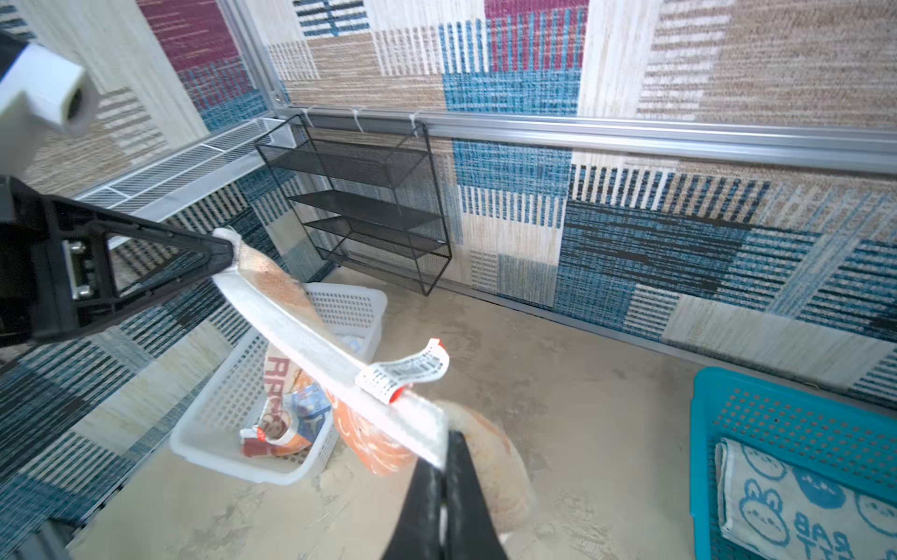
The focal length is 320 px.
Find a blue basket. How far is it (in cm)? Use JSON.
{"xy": [792, 423], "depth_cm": 42.9}
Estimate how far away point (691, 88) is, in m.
0.38
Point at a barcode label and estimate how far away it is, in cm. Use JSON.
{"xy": [381, 378], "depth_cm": 11.1}
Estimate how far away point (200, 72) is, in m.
0.60
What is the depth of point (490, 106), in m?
0.51
